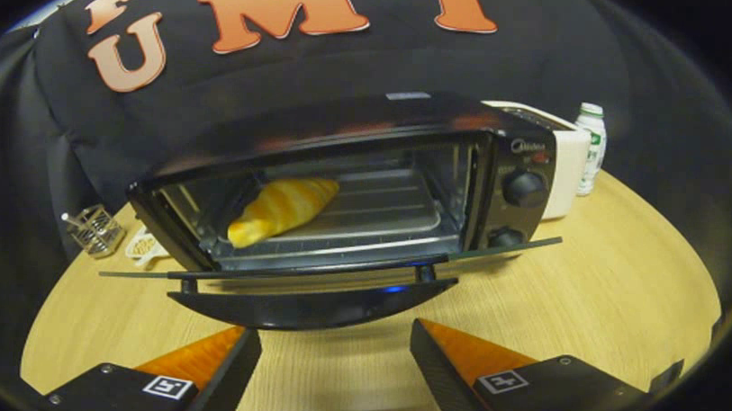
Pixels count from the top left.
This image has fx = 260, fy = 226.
**Question:** What is the plural of the word "leaf"?
**Answer:** The plural of "leaf" is "leaves".

**Question:** What task does the gripper seem to be involved in?
**Answer:** Putting food in an oven or taking it out

**Question:** What would be a good short title for this photo?
**Answer:** Croissant in a toaster oven

**Question:** Tell me: point (110, 379) or point (320, 207), which is nearer the camera?
**Answer:** point (110, 379)

**Question:** What surface are the things in the photo resting on?
**Answer:** They are on a light wooden table.

The white bottle with green markings weighs 0.6 kg.
**Question:** How much does the white bottle with green markings weigh?
**Answer:** 0.6 kg

